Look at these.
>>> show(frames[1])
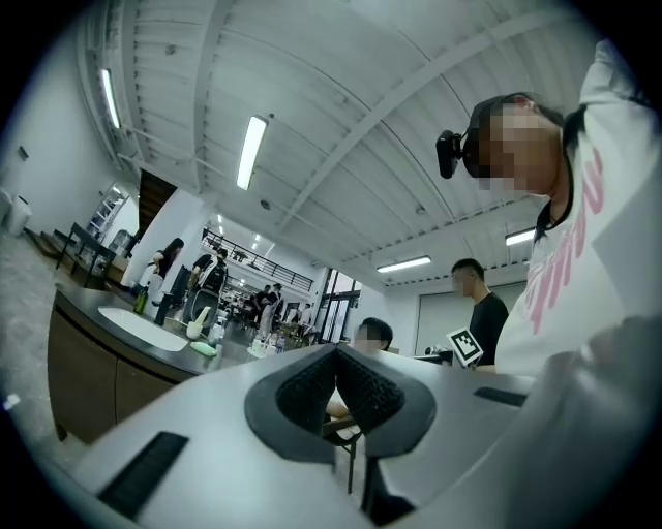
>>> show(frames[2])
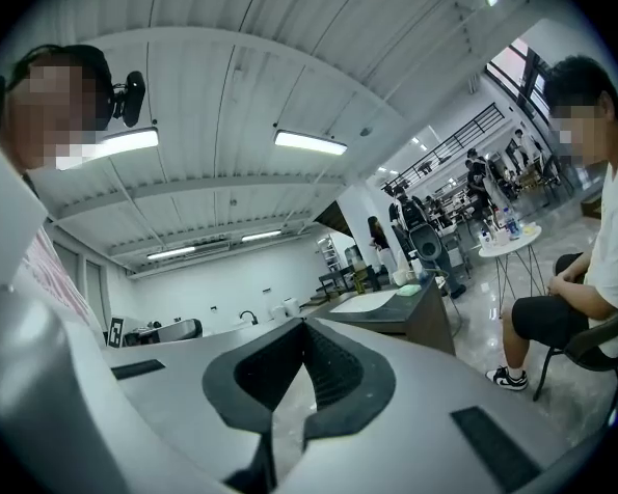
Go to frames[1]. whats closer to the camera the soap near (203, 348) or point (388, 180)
the soap near (203, 348)
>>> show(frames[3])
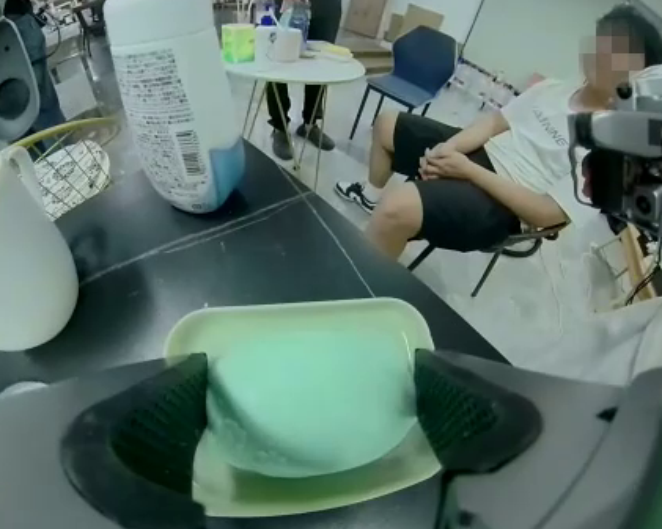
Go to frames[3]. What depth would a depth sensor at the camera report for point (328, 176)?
1.38 m
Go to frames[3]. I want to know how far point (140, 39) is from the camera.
0.05 m
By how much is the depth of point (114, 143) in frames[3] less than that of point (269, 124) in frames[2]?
0.51 m
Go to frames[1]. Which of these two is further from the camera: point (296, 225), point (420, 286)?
point (420, 286)
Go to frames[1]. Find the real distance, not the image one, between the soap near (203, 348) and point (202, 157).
3.07 m
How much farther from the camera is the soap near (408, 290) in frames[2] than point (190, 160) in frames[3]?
0.60 m
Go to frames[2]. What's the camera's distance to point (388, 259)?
2.80 m
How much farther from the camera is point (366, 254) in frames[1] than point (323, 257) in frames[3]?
3.34 m
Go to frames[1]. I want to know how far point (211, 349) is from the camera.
0.60 m
